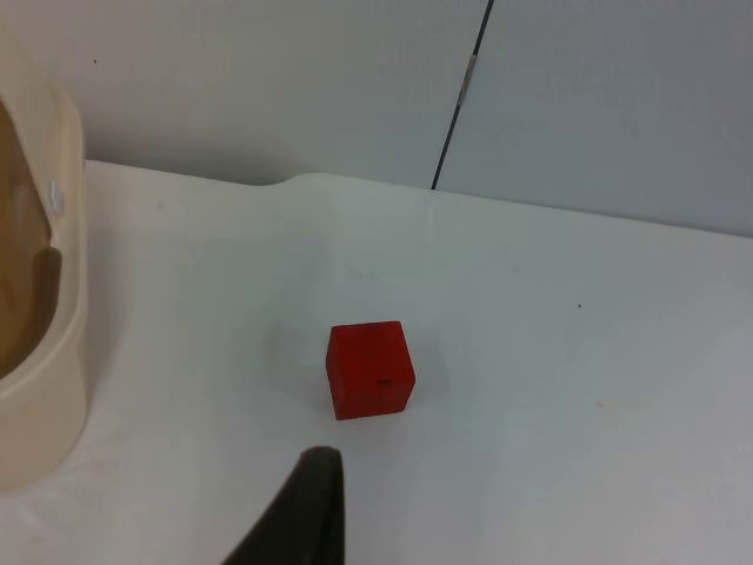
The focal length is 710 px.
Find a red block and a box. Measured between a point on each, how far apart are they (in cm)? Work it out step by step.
Red block: pixel (371, 371), depth ≈ 47.6 cm
Box: pixel (41, 353), depth ≈ 35.3 cm
Difference in the image plane ≈ 16.1 cm
Depth difference = 47.6 - 35.3 = 12.3 cm
Total distance = sqrt(difference in the image plane^2 + depth difference^2) = sqrt(16.1^2 + 12.3^2) = 20.3 cm
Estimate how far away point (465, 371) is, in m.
0.548
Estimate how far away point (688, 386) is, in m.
0.571
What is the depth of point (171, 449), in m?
0.476
